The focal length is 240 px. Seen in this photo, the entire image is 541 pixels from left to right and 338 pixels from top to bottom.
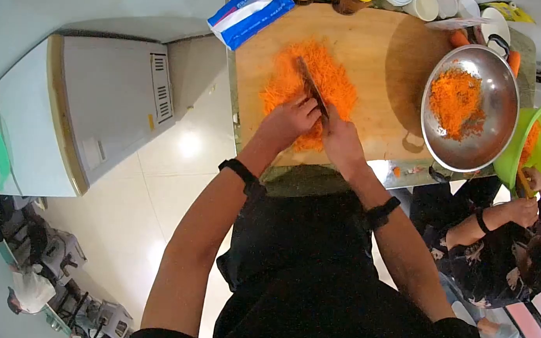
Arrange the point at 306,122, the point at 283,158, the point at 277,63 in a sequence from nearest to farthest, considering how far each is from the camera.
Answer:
the point at 306,122 → the point at 277,63 → the point at 283,158

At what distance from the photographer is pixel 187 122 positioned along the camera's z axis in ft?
4.386

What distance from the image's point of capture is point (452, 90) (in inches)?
19.68

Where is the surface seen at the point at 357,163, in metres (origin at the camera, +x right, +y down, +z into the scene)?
(0.167, -0.011, 0.443)

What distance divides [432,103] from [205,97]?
115.0 centimetres

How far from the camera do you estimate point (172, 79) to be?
1.234m

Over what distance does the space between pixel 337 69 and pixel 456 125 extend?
0.408m

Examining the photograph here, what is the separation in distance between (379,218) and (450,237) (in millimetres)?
557

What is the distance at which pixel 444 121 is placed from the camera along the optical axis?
0.552 meters

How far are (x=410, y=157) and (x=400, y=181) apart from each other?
81mm

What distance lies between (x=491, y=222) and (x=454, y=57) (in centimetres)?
54.0

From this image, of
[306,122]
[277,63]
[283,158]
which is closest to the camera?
[306,122]

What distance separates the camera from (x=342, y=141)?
45.4cm

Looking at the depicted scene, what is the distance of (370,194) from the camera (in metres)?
0.418

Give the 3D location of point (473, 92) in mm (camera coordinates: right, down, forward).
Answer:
(603, -227, 496)

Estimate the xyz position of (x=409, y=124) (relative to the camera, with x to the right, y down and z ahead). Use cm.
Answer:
(38.6, -12.3, 58.1)

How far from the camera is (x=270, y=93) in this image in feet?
1.752

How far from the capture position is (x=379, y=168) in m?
0.636

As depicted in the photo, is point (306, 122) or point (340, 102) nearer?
point (306, 122)

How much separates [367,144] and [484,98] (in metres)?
0.433

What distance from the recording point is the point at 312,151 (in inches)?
24.10

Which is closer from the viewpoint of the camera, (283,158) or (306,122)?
(306,122)
